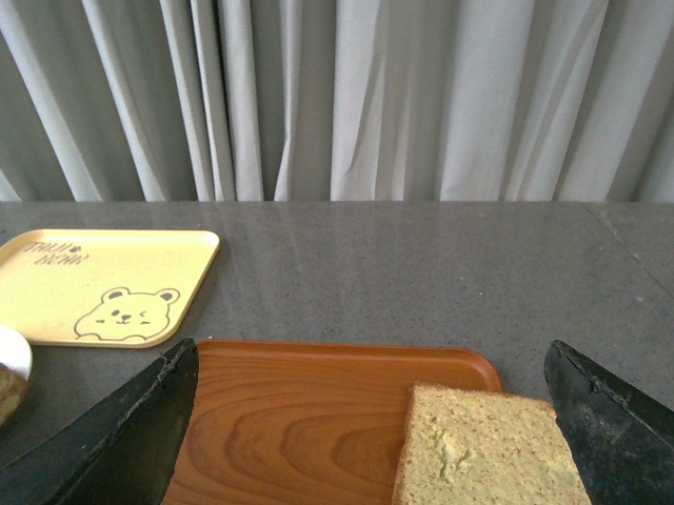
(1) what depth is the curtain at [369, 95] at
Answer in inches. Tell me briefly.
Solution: Approximately 23.1 inches.
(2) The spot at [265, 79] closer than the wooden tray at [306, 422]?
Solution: no
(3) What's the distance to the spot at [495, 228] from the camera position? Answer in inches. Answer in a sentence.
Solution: I'd say 24.3 inches.
